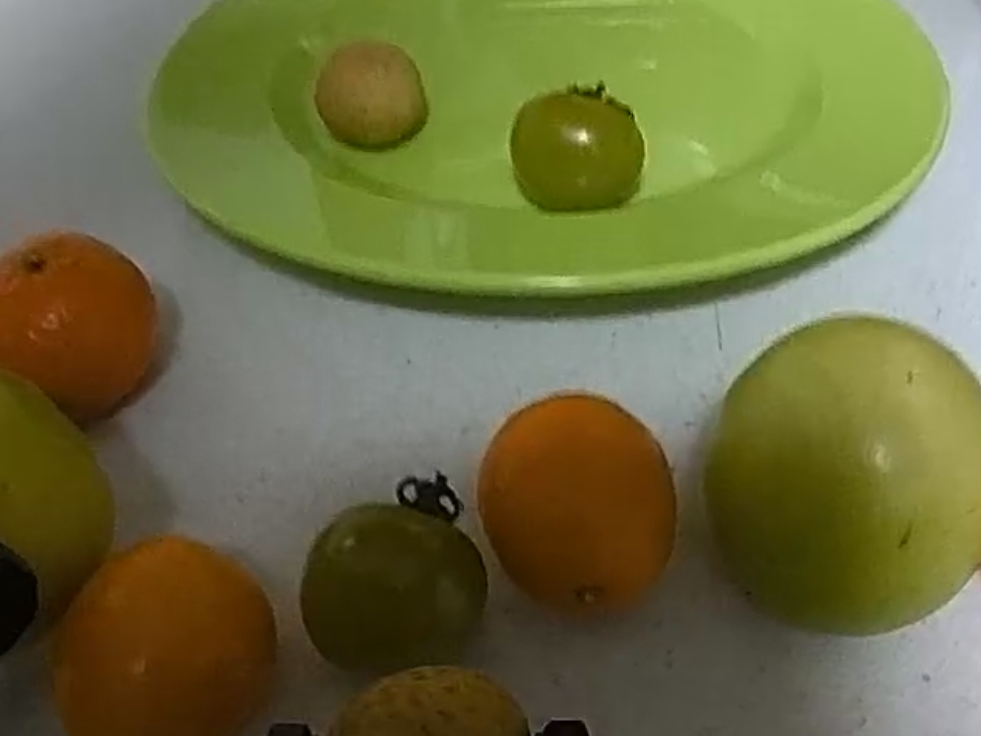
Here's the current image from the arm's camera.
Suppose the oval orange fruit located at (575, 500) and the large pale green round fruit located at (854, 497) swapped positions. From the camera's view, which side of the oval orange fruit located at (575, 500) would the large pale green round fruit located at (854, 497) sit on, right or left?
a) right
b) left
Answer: b
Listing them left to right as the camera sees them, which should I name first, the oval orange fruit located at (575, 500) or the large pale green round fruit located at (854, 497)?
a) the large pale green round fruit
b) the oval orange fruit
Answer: b
